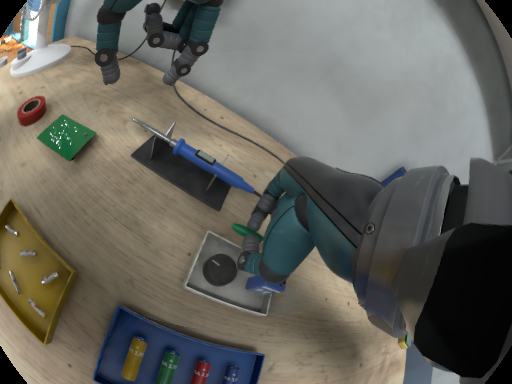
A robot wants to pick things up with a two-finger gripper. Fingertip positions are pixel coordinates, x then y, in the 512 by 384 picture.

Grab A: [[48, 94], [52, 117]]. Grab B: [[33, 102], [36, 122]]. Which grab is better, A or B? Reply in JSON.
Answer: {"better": "B", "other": "slips"}

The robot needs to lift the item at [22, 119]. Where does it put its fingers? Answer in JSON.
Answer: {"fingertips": [[14, 124], [50, 103]]}

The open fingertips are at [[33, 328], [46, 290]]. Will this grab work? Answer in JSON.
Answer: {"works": false, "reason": "blocked"}

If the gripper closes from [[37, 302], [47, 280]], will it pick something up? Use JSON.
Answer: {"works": false, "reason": "misses"}

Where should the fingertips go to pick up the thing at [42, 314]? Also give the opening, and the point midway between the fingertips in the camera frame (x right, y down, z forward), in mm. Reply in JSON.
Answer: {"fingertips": [[35, 316], [44, 301]], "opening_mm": 25, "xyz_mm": [-208, 112, 48]}

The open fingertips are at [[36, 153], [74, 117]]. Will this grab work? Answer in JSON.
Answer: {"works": true}

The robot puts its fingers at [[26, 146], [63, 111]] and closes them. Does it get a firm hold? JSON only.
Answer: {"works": false, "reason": "misses"}

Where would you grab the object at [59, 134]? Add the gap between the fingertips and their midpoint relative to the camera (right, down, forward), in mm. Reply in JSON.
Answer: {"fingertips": [[47, 159], [83, 124]], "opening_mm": 82, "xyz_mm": [-267, -73, 143]}

